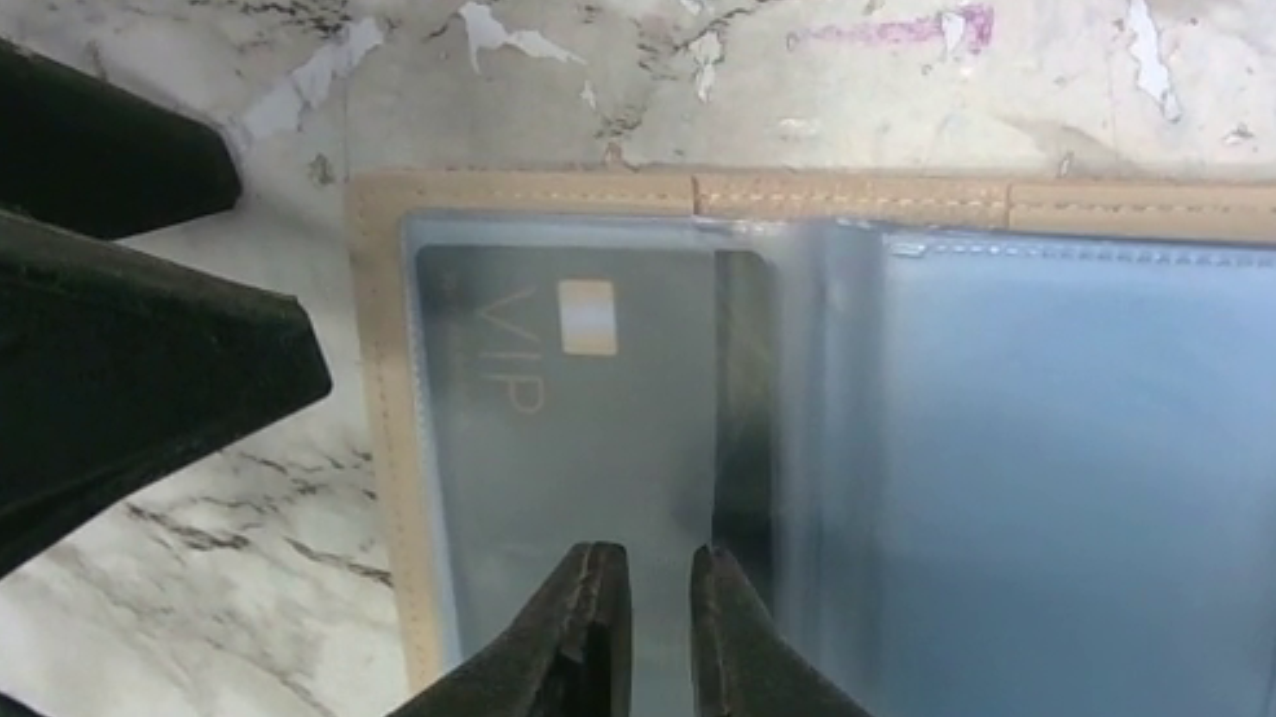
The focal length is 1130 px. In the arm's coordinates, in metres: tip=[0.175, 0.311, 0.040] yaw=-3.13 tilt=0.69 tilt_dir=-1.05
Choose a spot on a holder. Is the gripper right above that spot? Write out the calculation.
Holder: at (1124, 498)
Spot straight below the gripper: (713, 520)
Gap right in the picture ≈ 0.057 m
Gap up in the picture ≈ 0.011 m
Picture right, in the arm's axes = (cos(yaw), sin(yaw)) = (cos(-3.13), sin(-3.13)) = (-1.000, -0.012)
Picture up, in the arm's axes = (-sin(yaw), cos(yaw)) = (0.012, -1.000)
Move = gap right * picture right + gap up * picture up = 0.057 * (-1.000, -0.012) + 0.011 * (0.012, -1.000) = (-0.057, -0.012) m
Target = tip + move = (0.175, 0.311) + (-0.057, -0.012) = (0.118, 0.299) m
Distance to move = sqrt((-0.057)^2 + (-0.012)^2) = 0.058 m
Lined up (within 0.02 m)? 0.058 >= 0.02, so no
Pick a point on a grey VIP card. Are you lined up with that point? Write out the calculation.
Grey VIP card: at (578, 423)
Spot straight below the gripper: (713, 520)
Gap right in the picture ≈ -0.022 m
Gap up in the picture ≈ 0.012 m
Picture right, in the arm's axes = (cos(yaw), sin(yaw)) = (cos(-3.13), sin(-3.13)) = (-1.000, -0.012)
Picture up, in the arm's axes = (-sin(yaw), cos(yaw)) = (0.012, -1.000)
Move = gap right * picture right + gap up * picture up = -0.022 * (-1.000, -0.012) + 0.012 * (0.012, -1.000) = (0.022, -0.012) m
Target = tip + move = (0.175, 0.311) + (0.022, -0.012) = (0.197, 0.299) m
Distance to move = sqrt(0.022^2 + (-0.012)^2) = 0.025 m
Lined up (within 0.02 m)? 0.025 >= 0.02, so no
